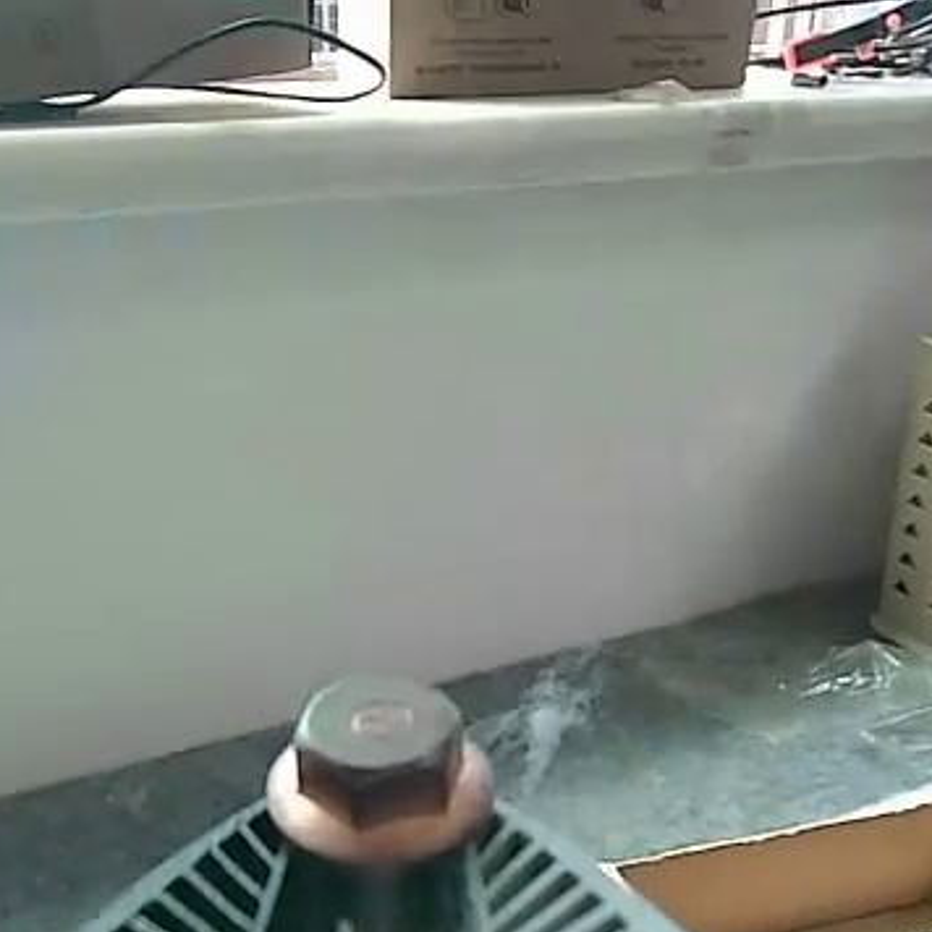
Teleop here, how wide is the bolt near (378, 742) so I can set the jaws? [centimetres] 1.6
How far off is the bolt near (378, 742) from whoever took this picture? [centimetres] 11.2
